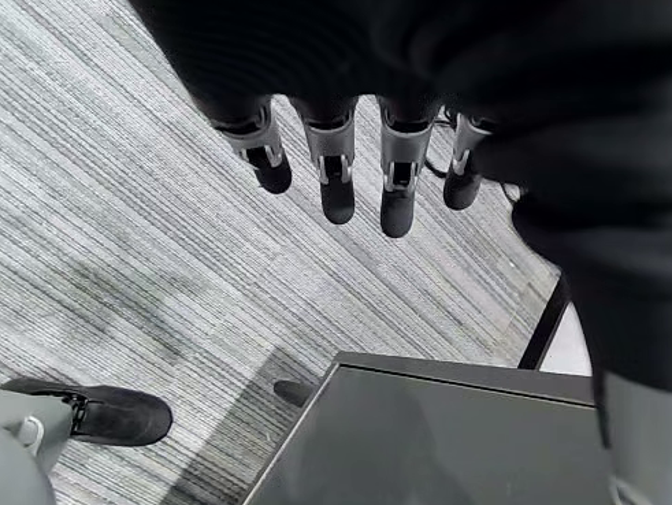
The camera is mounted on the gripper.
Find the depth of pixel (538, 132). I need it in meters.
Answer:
About 0.052 m.
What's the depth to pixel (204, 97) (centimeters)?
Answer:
About 10.0 cm.
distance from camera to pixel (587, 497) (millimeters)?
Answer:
About 171 mm.
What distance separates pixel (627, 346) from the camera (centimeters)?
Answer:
About 5.6 cm.
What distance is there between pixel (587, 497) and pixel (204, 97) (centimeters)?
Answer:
About 20.9 cm.
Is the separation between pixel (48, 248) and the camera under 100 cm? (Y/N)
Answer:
Y.
